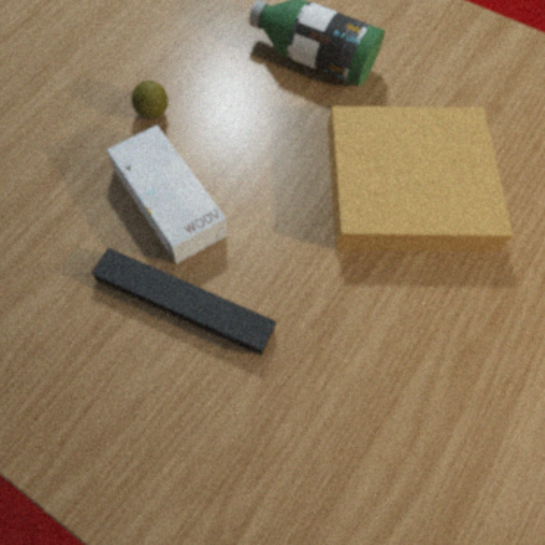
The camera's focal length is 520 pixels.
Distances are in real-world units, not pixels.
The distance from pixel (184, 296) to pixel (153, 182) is 13 cm.
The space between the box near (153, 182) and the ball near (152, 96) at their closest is 3 cm.
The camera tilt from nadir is 27°.
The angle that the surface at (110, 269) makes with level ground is 0°.
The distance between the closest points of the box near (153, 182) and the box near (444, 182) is 12 cm.
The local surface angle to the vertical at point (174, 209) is 90°.
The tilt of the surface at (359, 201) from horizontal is 0°.
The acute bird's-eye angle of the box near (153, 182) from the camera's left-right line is 56°.
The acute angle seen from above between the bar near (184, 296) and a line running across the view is 24°.
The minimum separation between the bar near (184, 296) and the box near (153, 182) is 2 cm.
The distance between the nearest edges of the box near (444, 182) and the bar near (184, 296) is 11 cm.
